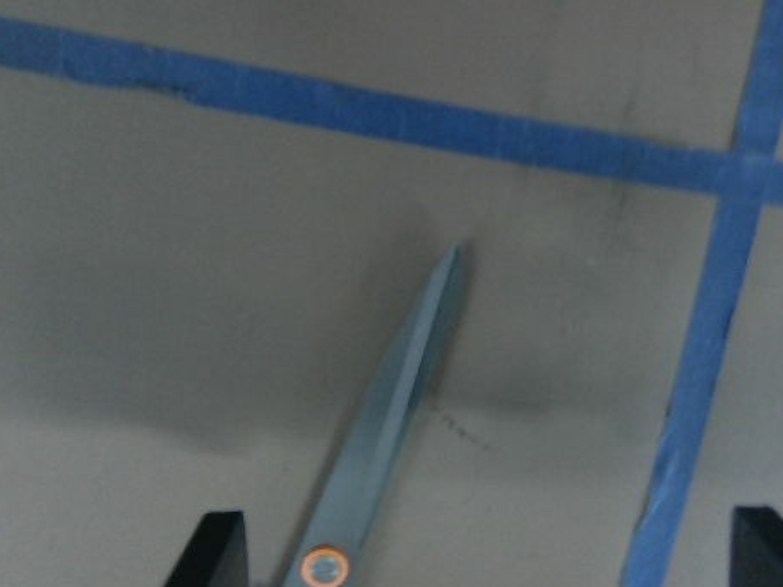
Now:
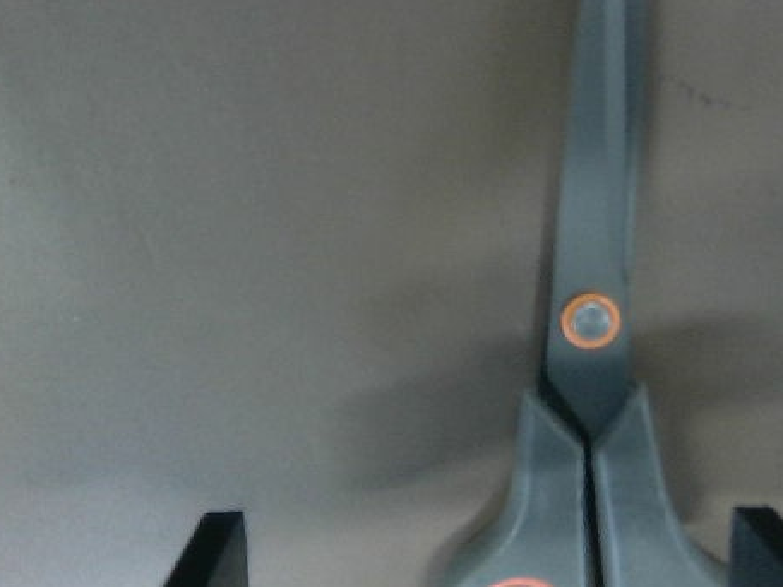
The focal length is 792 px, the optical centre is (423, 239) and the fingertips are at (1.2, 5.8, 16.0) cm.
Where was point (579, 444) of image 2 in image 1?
out of view
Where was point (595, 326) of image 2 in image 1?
[327, 574]
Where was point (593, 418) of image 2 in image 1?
out of view
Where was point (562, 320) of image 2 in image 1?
[304, 562]
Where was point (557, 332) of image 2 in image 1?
[297, 570]
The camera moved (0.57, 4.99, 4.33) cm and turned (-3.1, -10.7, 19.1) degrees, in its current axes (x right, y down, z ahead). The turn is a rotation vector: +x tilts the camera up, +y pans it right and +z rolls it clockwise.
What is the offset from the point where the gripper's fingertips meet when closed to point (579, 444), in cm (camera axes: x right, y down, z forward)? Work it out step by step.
In image 1: out of view, so can't triangulate
Depth by eye ≈ 15.0 cm
Right of the camera = (x - centre x) × depth / focal length = (579 - 423) × 15.0 / 792 = 3.0 cm
Down from the camera = (y - centre y) × depth / focal length = (444 - 239) × 15.0 / 792 = 3.9 cm
From the fingertips = (right, down, depth) - fingertips = (3.0, 3.9, 15.0) - (1.2, 5.8, 16.0) = (1.8, -1.9, -1.0) cm
Would closing now pinch that exact spot? no
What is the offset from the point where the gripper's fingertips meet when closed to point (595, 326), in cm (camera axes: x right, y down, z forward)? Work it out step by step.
In image 1: (327, 574)
Lens distortion: small
Corrected for the turn = (327, 574) rotated by (3.1, 10.7, -19.1) degrees = (580, 516)
Disparity in y = 516 - 326 = 190 px
Pixels from centre = 516 - 239 = 277 px
Depth = (focal length × move down - pixels from centre × move ahead) / disparity = (792 × 4.99 - 277 × 4.33) / 190 = (3952.08 - 1199.41) / 190 = 2752.67 / 190 = 14.5 cm
Right of the camera = (x - centre x) × depth / focal length = (595 - 423) × 14.5 / 792 = 3.1 cm
Down from the camera = (y - centre y) × depth / focal length = (326 - 239) × 14.5 / 792 = 1.6 cm
From the fingertips = (right, down, depth) - fingertips = (3.1, 1.6, 14.5) - (1.2, 5.8, 16.0) = (1.9, -4.2, -1.5) cm
Would closing now pinch that exact spot? no
